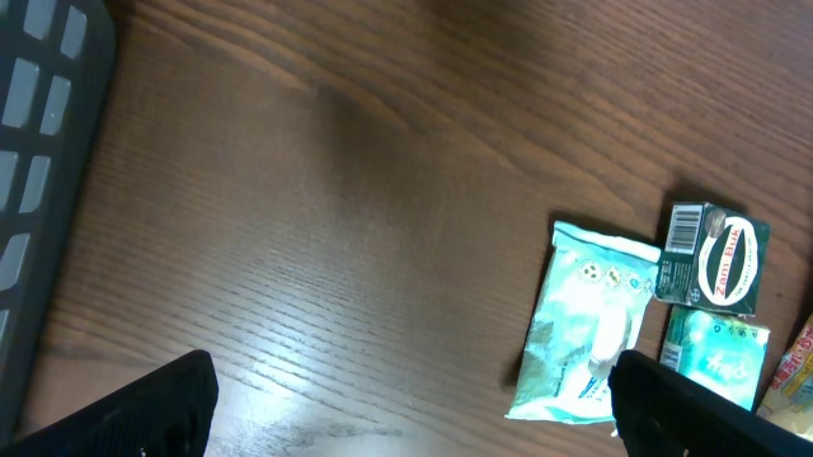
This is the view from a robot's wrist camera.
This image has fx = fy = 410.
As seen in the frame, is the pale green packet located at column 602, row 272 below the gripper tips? no
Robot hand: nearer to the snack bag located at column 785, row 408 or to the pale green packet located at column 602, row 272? the pale green packet
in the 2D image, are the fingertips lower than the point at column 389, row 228 yes
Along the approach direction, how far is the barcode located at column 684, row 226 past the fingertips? 16.3 cm
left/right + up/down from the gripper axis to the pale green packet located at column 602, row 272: right by 11.5 cm / down by 5.8 cm
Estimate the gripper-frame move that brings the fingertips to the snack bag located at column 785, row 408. right by 26.1 cm / down by 16.4 cm / forward by 13.0 cm
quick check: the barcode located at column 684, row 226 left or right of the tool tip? right
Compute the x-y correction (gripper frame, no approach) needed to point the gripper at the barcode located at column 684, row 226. right by 17.4 cm / down by 4.0 cm
